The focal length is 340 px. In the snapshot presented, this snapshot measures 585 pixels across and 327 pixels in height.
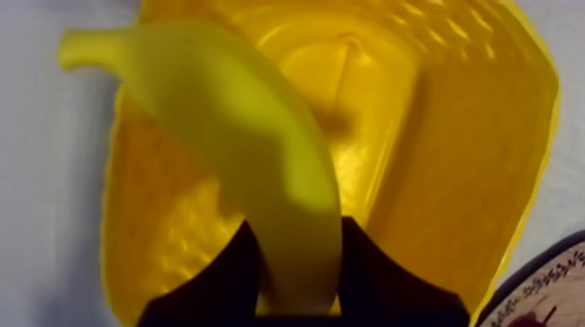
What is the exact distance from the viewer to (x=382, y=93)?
0.705 feet

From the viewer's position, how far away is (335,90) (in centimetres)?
21.1

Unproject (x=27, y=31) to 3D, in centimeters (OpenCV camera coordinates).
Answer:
(-25.6, -13.0, 23.1)

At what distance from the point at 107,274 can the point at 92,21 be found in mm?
211

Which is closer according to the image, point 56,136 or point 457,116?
point 457,116

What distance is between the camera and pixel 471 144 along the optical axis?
0.171 m

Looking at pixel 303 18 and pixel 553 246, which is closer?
pixel 303 18

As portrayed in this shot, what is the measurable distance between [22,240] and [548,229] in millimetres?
527

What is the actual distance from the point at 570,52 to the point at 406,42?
0.181 m

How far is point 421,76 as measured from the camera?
0.201 metres

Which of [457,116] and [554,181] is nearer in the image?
[457,116]

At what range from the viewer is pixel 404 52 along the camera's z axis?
20.0cm

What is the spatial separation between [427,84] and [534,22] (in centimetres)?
13.8

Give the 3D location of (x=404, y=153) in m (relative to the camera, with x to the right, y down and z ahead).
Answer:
(0.073, -0.008, 0.210)

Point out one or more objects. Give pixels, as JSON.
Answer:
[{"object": "banana", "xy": [236, 148]}]

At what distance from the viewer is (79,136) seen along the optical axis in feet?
0.806

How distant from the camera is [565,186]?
234 millimetres

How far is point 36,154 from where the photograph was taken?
25.0 centimetres
